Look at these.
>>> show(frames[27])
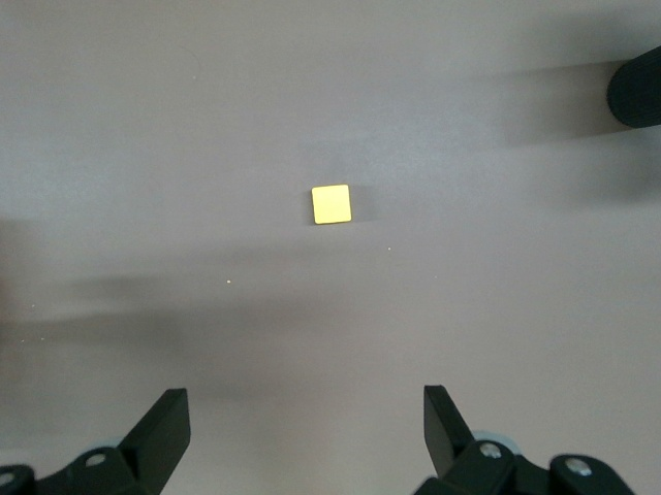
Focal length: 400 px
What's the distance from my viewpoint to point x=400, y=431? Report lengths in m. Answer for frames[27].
0.626 m

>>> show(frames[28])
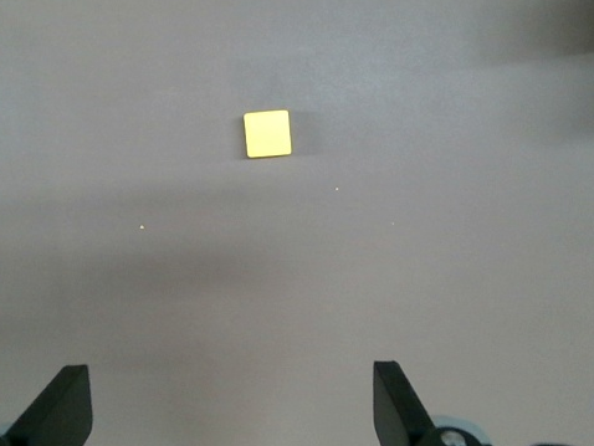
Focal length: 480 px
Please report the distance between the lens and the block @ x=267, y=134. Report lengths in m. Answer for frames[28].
0.532 m

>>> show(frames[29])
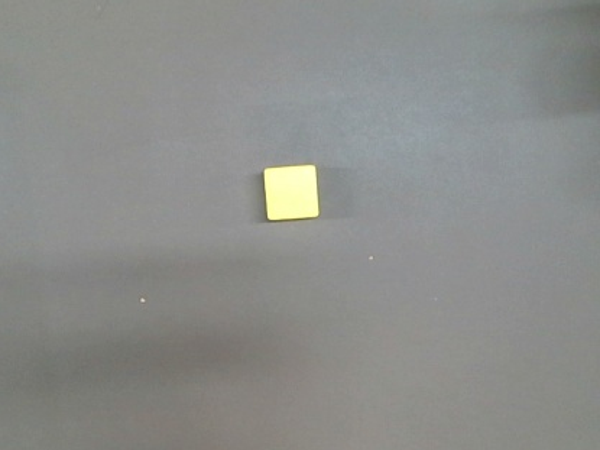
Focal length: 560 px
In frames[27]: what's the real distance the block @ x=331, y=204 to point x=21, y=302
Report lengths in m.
0.511 m

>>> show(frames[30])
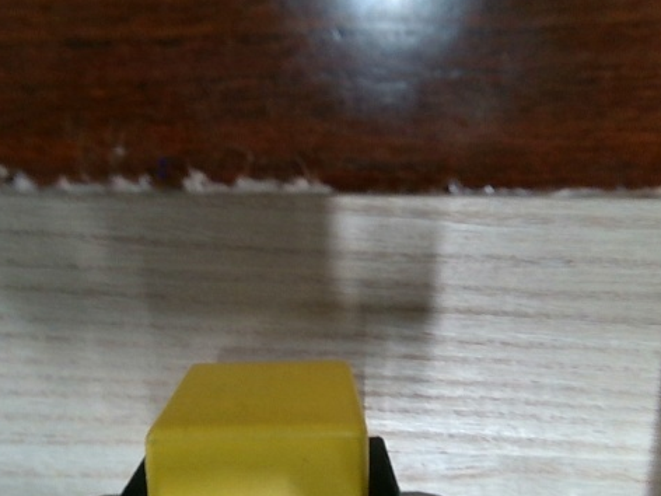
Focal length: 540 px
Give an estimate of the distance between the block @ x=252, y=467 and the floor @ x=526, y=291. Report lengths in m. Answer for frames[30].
0.104 m

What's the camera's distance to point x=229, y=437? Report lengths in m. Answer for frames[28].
0.647 m

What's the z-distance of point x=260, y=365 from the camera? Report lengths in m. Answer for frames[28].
0.629 m

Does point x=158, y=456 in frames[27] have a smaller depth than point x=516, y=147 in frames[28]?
yes

